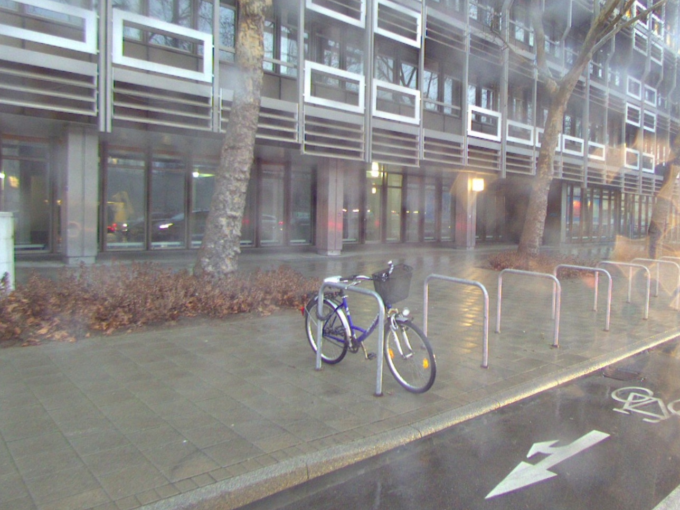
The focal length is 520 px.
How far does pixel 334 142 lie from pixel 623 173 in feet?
64.9

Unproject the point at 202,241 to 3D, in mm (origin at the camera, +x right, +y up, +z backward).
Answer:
(-2232, 223, -8704)

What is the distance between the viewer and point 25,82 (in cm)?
1103

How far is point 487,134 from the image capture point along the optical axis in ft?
64.7

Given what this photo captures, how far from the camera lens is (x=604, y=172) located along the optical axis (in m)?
26.9

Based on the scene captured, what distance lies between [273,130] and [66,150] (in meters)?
5.23

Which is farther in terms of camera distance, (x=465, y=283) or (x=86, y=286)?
(x=465, y=283)

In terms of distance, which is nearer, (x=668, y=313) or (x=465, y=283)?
(x=668, y=313)

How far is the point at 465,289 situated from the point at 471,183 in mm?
12021

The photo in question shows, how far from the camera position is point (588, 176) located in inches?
998

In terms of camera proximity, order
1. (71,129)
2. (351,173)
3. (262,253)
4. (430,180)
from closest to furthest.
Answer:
(71,129)
(262,253)
(351,173)
(430,180)

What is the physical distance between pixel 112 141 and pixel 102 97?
4613 millimetres

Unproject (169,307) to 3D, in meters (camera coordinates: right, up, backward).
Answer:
(-2.17, -0.64, -6.89)

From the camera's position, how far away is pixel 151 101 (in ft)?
41.6

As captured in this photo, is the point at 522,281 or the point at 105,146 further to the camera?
the point at 105,146

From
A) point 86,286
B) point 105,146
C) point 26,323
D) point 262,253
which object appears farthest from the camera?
point 262,253

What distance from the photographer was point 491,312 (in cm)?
823

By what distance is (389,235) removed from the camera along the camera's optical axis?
2393cm

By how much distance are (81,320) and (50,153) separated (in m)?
9.79

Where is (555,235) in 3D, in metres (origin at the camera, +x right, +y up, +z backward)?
(11.17, 0.95, -26.55)

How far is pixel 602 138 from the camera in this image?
30.7 metres

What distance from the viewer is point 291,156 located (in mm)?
17933

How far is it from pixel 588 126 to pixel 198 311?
78.2 ft
